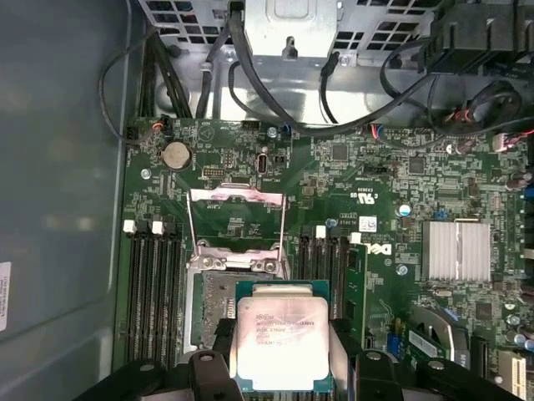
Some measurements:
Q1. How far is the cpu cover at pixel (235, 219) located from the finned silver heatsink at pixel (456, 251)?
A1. approx. 0.160m

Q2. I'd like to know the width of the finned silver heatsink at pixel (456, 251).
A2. approx. 0.046m

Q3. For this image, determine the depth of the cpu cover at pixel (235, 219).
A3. approx. 0.248m

